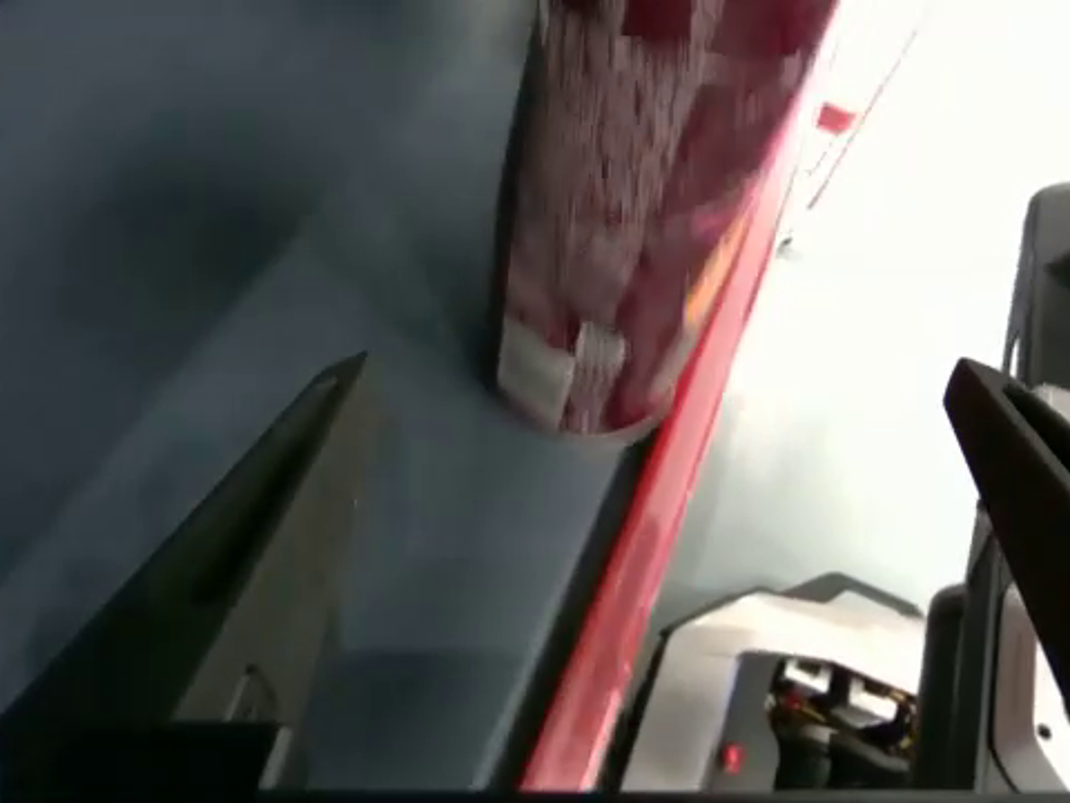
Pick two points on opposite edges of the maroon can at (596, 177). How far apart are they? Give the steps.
Actual span ≈ 5.6 cm
Endpoints: (518, 148), (740, 233)
Span in pixels = √((740 - 518)² + (233 - 148)²) = 238 px
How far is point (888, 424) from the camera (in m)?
1.410
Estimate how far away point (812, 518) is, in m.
1.282
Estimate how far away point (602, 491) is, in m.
0.228
